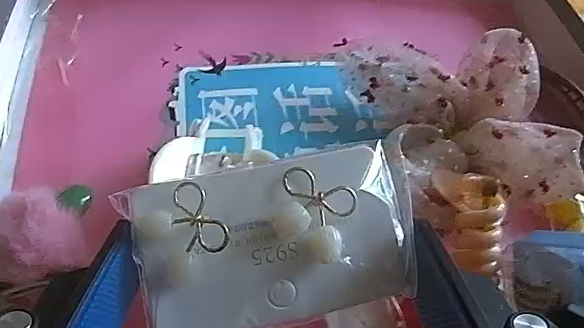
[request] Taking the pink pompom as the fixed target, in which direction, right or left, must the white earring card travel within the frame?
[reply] left
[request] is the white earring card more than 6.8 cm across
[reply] no
